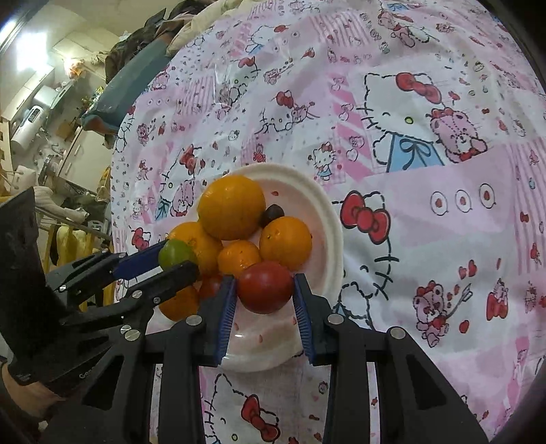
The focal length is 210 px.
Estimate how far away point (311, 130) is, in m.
0.198
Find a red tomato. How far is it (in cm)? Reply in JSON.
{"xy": [209, 289], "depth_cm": 19.2}
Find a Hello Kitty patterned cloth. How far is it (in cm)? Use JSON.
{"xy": [412, 108], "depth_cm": 13.8}
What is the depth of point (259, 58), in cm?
27.2
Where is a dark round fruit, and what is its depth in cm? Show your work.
Pixel: (273, 211)
Endpoints: (259, 221), (281, 208)
Span in the image = sqrt((281 - 259)^2 + (221 - 208)^2) = 26 px
Actual span: about 2.4 cm
Depth = focal length * actual span / span in the image = 210 * 2.4 / 26 = 19.4 cm
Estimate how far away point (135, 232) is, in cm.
30.6
